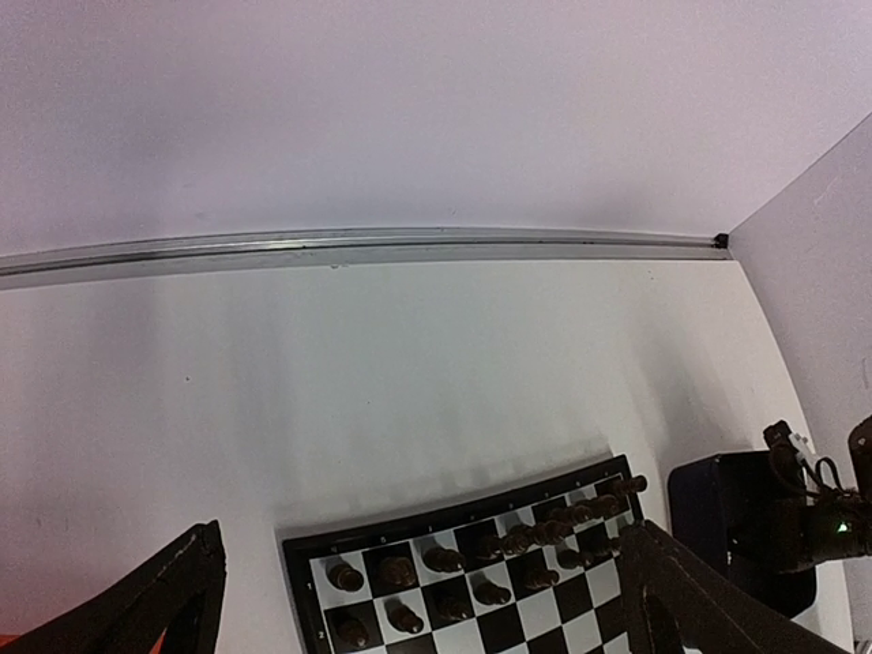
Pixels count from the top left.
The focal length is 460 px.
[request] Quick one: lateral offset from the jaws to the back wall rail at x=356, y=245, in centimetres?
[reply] left by 5.9 centimetres
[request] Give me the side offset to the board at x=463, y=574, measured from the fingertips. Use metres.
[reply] right by 0.027 metres
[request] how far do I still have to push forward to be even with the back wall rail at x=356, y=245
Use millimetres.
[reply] approx. 322 millimetres
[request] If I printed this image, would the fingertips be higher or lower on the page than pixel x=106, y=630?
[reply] higher
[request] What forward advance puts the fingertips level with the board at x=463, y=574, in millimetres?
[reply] approx. 114 millimetres
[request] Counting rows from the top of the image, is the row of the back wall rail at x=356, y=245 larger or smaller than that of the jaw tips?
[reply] smaller
